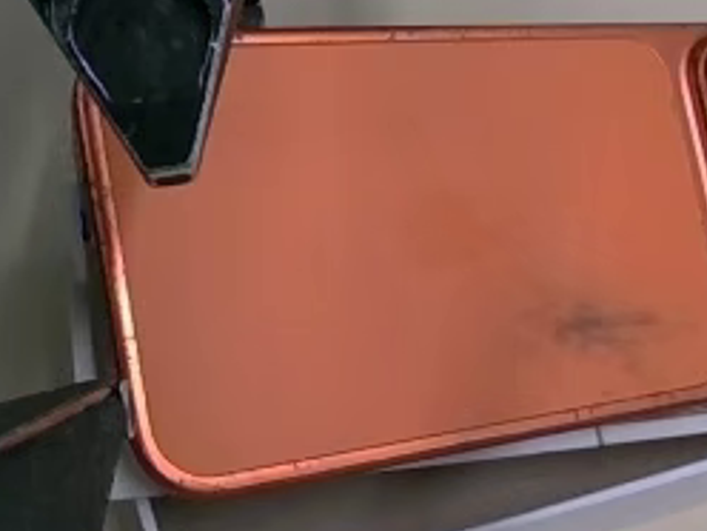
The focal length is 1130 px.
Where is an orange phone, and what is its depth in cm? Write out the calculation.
Location: (449, 238)
Opposite edges: (448, 29), (528, 435)
Span in the image = sqrt((528 - 448)^2 + (435 - 29)^2) = 414 px
Actual span ≈ 7.6 cm
Depth = focal length * actual span / span in the image = 1130 * 7.6 / 414 = 20.7 cm
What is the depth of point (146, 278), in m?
0.177
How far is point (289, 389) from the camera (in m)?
0.184
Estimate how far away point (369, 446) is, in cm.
18.8
